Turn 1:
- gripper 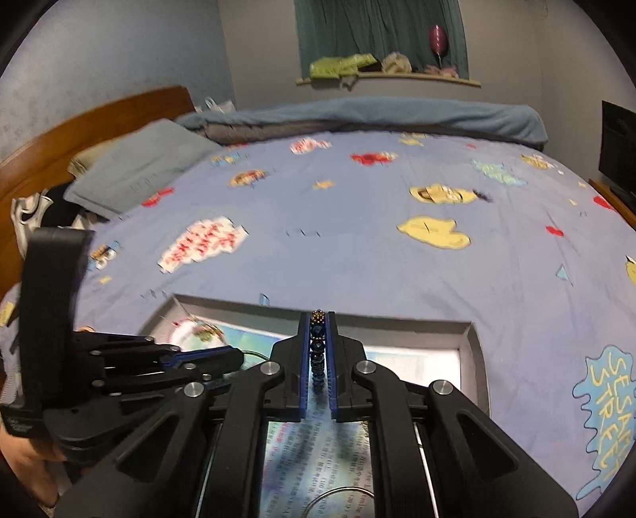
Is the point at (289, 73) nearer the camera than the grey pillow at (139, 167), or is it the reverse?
The grey pillow at (139, 167)
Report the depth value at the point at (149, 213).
54.1cm
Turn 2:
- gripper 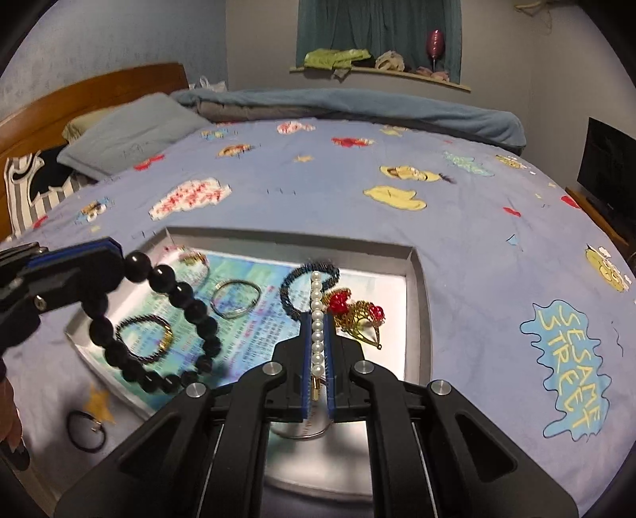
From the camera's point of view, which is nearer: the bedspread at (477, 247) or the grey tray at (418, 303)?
The grey tray
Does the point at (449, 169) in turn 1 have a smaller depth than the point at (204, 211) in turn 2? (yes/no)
No
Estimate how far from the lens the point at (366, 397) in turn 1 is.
6.6cm
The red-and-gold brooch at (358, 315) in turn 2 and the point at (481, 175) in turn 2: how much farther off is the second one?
27.8cm
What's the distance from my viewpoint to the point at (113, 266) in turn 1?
37.6cm
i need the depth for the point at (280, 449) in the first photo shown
13.0cm
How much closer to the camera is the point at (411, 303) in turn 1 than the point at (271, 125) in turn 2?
64.8cm
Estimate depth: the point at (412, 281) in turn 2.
19.1cm
